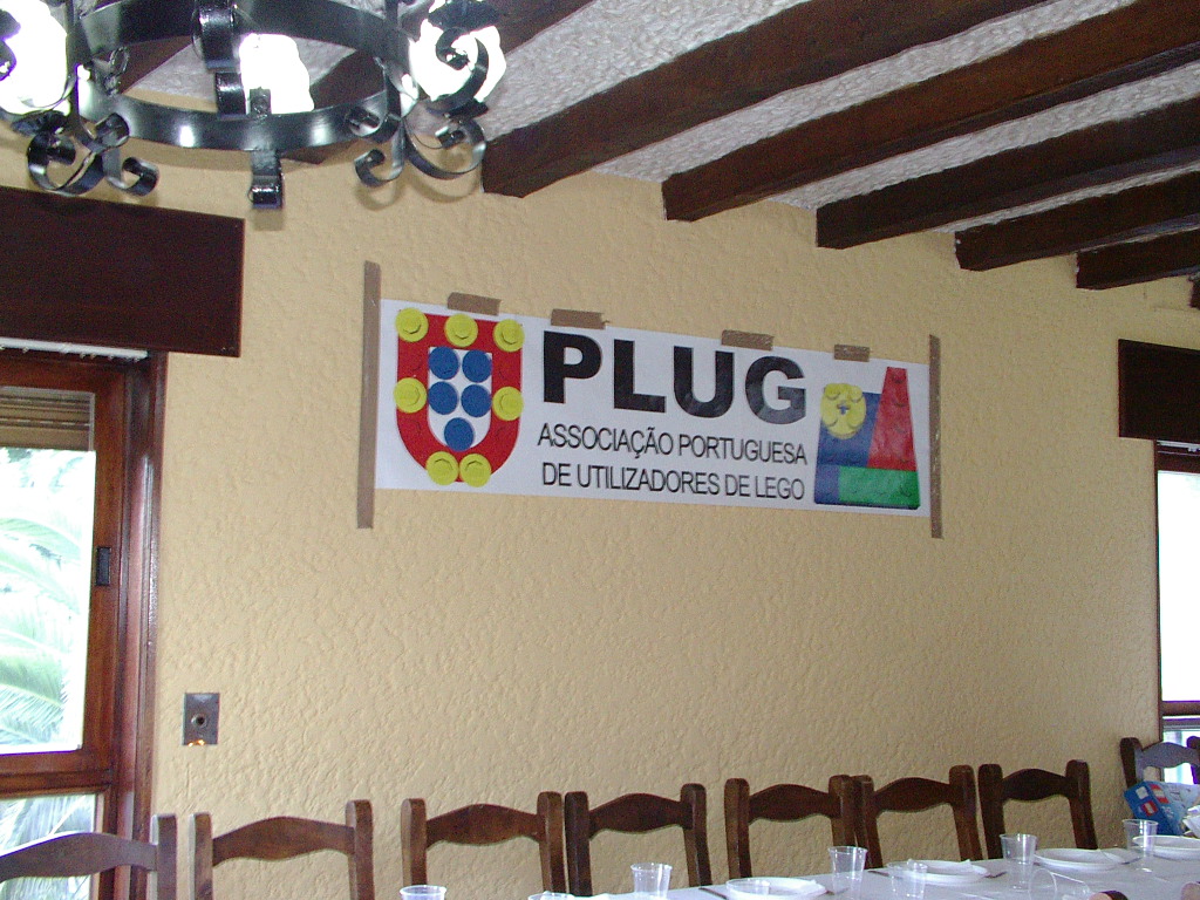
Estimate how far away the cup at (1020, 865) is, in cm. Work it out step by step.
Edge pixels: (1021, 833), (1014, 888)
True size: about 12.6 cm
Size in pixels = sqrt((1021 - 1014)^2 + (888 - 833)^2) = 55 px
Focal length: about 1590 px
Depth = focal length * true size / size in pixels = 1590 * 12.6 / 55 = 364.3 cm
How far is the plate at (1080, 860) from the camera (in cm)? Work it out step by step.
Edge pixels: (1035, 857), (1124, 862)
True size: about 22.0 cm
Size in pixels = sqrt((1124 - 1035)^2 + (862 - 857)^2) = 89 px
Depth = focal length * true size / size in pixels = 1590 * 22.0 / 89 = 393.0 cm
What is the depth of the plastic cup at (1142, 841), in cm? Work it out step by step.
Edge pixels: (1141, 819), (1141, 869)
True size: about 12.4 cm
Size in pixels = 869 - 819 = 50 px
Depth = focal length * true size / size in pixels = 1590 * 12.4 / 50 = 394.3 cm
